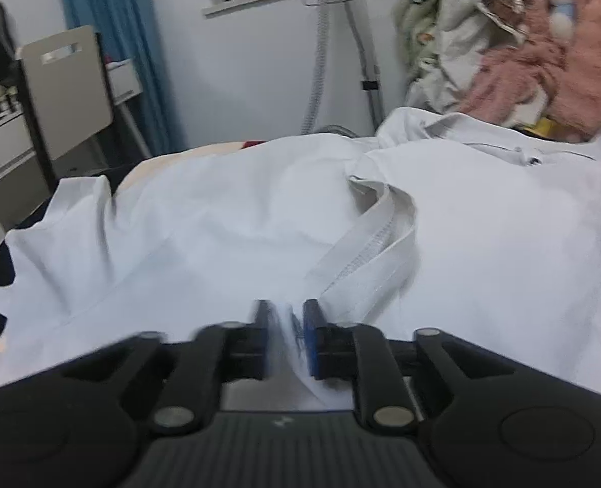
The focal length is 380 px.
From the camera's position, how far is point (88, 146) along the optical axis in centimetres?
146.5

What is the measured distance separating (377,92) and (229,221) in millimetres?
967

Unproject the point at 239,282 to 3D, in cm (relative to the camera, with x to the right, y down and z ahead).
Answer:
(-3.1, 1.9, 18.8)

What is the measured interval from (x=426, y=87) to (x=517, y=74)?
9.52 inches

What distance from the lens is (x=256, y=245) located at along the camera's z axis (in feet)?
0.658

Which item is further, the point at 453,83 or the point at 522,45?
the point at 453,83

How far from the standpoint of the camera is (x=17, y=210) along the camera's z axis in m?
1.010

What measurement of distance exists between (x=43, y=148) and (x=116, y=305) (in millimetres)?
948

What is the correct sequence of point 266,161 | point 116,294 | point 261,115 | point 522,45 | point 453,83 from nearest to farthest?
point 116,294 < point 266,161 < point 522,45 < point 453,83 < point 261,115

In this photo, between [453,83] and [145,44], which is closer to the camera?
[453,83]

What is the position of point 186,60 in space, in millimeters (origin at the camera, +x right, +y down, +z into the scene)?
(-497, -796, 1444)

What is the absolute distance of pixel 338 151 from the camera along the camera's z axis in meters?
0.279

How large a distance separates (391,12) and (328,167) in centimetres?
110.6

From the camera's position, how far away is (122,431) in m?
0.053

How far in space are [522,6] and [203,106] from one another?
4.403 feet

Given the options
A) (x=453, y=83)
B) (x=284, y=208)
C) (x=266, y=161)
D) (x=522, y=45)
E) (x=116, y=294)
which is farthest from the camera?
(x=453, y=83)

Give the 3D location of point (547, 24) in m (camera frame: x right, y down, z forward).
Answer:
(0.572, -0.484, 0.605)

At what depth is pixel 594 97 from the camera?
1.715 ft

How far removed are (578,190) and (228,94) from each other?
4.945 ft

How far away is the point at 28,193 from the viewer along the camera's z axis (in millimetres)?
1052

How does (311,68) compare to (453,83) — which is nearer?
(453,83)

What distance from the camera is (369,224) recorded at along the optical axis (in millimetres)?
174

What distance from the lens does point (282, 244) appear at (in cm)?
19.9
